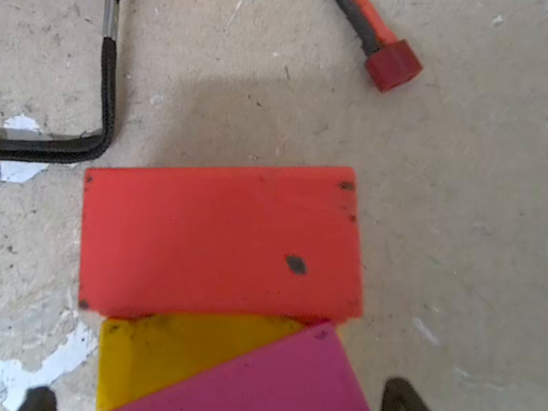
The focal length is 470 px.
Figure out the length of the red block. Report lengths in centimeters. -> close to 5.9 cm
